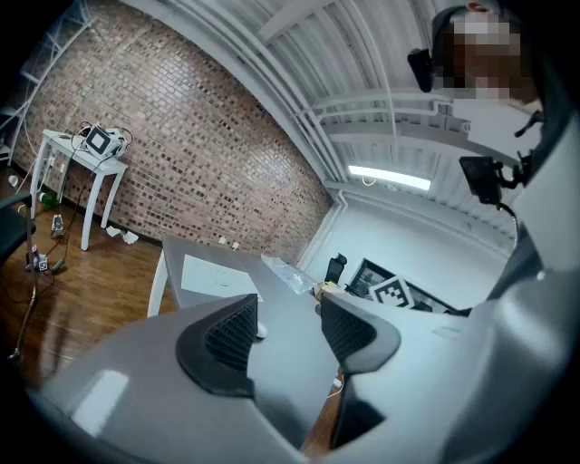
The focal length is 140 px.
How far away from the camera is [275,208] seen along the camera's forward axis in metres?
2.43

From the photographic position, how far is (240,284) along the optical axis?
550 mm

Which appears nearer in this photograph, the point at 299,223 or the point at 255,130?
the point at 255,130

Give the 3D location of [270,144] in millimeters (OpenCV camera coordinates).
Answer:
(-301, -1322, 1882)

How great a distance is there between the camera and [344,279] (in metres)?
2.79

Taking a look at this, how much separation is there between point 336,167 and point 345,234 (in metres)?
1.53

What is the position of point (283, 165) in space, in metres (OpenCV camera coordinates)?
(-0.118, -1.110, 2.186)

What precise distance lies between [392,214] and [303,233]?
2.19m

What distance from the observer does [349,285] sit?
267.7cm

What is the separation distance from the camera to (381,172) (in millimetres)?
1748

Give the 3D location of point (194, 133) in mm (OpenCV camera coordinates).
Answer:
(-1106, -1124, 1191)

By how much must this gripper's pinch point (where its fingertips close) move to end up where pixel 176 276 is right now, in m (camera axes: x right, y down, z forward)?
(-0.363, 0.091, 0.233)

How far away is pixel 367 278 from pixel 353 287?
0.36 meters

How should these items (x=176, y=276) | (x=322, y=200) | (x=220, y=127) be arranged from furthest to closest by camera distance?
(x=322, y=200)
(x=220, y=127)
(x=176, y=276)

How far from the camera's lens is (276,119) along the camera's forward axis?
171.6 cm

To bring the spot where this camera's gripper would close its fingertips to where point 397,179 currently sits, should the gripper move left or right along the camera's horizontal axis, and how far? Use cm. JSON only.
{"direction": "right", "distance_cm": 157.5}

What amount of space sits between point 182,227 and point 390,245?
12.268 ft

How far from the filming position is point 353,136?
171.7cm

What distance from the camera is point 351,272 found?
2782 mm

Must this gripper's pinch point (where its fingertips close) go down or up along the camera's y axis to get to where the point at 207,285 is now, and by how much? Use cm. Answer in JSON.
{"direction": "down", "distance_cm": 13.6}

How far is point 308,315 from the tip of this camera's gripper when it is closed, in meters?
0.61

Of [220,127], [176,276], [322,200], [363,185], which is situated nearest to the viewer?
[176,276]

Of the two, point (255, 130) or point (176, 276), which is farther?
point (255, 130)

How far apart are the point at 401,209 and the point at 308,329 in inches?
121.85

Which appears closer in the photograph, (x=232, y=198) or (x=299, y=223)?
(x=232, y=198)

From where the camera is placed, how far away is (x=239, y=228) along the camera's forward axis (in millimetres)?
2109

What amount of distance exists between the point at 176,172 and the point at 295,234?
2.46 metres
